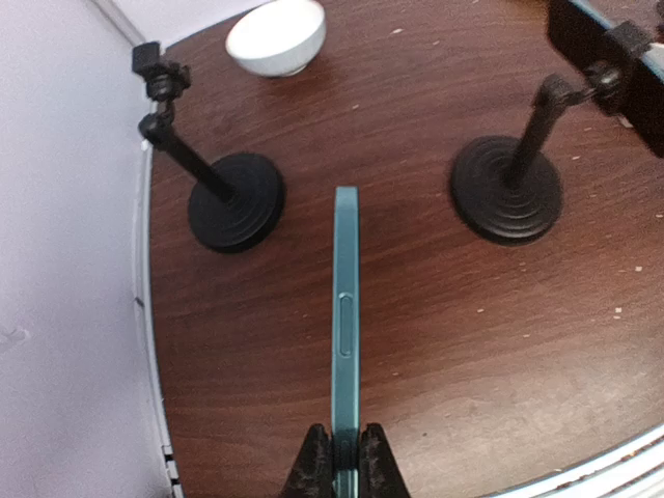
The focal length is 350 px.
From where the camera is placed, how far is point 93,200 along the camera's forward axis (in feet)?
1.20

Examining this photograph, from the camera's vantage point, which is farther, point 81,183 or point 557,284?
point 81,183

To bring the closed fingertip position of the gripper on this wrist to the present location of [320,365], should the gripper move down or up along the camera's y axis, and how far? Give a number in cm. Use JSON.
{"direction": "down", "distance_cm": 4.1}

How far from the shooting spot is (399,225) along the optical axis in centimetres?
31.9

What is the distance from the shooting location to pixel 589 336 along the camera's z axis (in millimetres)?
257

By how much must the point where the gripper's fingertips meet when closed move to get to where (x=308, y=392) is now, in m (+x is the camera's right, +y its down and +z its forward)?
(-0.031, 0.066, 0.203)

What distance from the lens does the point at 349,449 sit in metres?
0.08

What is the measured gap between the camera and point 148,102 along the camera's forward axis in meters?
0.51

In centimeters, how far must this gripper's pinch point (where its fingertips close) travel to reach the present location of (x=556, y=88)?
21.3

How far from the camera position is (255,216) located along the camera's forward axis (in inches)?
13.11

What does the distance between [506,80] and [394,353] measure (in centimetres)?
32.7

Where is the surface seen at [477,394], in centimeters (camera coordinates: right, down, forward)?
(11.6, 11.5, 26.7)

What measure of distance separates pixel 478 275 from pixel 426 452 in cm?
16.2

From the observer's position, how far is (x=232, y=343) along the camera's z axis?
0.32m

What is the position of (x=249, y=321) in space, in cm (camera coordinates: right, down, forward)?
(-8.9, 5.9, 32.4)

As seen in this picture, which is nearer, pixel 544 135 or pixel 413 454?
pixel 544 135

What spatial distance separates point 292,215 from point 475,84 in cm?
25.4

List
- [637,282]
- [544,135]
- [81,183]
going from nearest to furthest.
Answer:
[544,135], [637,282], [81,183]

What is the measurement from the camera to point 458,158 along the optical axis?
31.2 centimetres

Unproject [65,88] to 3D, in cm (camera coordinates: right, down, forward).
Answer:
(-36.4, -22.5, 32.2)

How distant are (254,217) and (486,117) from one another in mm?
263

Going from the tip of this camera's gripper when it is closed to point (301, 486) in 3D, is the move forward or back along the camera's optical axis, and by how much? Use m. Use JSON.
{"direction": "back", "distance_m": 0.031}

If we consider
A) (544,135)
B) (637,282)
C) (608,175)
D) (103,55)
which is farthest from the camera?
(103,55)

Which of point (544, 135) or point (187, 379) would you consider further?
point (187, 379)

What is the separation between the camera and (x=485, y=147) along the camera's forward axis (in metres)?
0.31

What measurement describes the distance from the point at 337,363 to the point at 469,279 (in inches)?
9.13

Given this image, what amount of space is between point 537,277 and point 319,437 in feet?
0.89
